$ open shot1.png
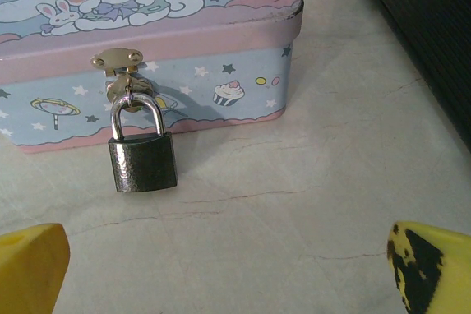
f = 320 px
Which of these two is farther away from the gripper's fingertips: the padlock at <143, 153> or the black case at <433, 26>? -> black case
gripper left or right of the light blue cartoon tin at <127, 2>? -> right
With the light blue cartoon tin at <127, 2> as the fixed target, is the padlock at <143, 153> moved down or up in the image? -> up
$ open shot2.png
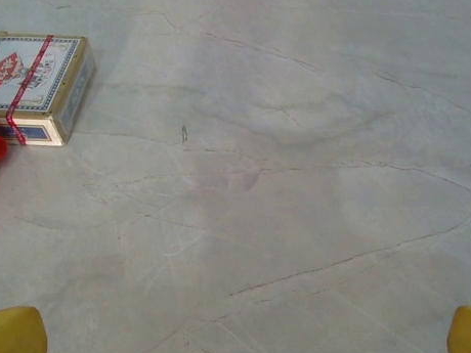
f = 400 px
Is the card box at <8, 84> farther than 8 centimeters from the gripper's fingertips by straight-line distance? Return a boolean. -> true
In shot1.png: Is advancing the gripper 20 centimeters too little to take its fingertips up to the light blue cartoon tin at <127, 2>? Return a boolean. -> false
